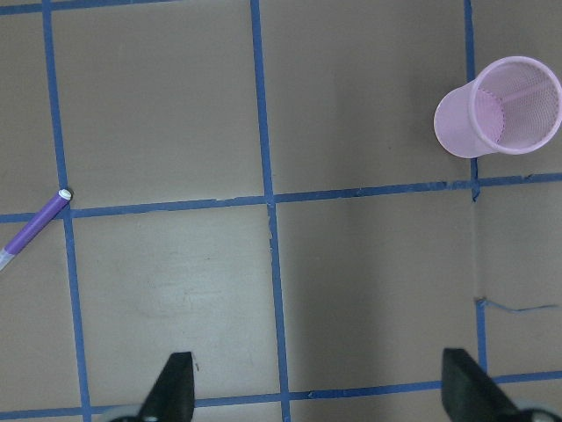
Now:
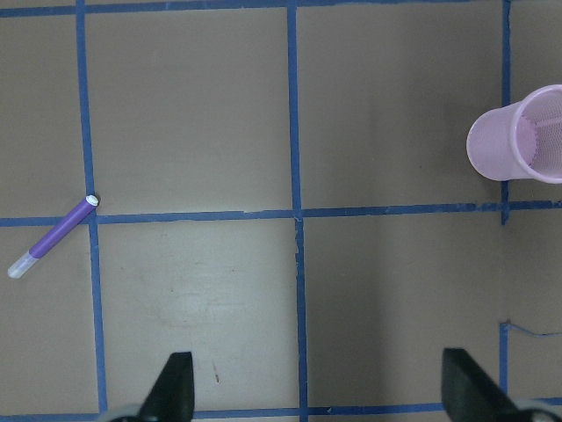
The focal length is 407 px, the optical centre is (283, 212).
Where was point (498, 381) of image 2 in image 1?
[479, 361]
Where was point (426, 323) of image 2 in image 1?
[402, 303]
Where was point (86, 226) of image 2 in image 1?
[61, 220]
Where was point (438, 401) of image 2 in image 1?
[419, 381]
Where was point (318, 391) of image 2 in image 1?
[298, 376]
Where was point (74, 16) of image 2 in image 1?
[40, 13]
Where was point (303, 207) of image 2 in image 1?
[275, 192]
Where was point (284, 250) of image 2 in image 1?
[258, 236]
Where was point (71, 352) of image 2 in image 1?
[51, 348]
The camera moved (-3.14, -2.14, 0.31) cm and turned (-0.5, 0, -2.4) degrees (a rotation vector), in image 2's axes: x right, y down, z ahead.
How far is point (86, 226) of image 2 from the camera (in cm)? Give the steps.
In image 1: (61, 220)
Lens distortion: small
Corrected for the turn = (61, 220) rotated by (0.5, 0, 2.4) degrees = (61, 207)
Shift in x = 61 - 86 = -25 px
Pixels from centre = 61 - 283 = -222 px
Depth = (focal length · move right - pixels from centre · move ahead) / shift = (407 · (-3.14) - (-222) · 0.31) / (-25) = (-1277.98 - (-68.82)) / (-25) = -1209.16 / (-25) = 48.4 cm
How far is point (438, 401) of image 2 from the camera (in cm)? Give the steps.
In image 1: (419, 381)
Lens distortion: small
Corrected for the turn = (419, 381) rotated by (0.5, 0, 2.4) degrees = (411, 382)
Shift in x = 411 - 438 = -27 px
Pixels from centre = 411 - 283 = 128 px
Depth = (focal length · move right - pixels from centre · move ahead) / shift = (407 · (-3.14) - 128 · 0.31) / (-27) = (-1277.98 - 39.68) / (-27) = -1317.66 / (-27) = 48.8 cm
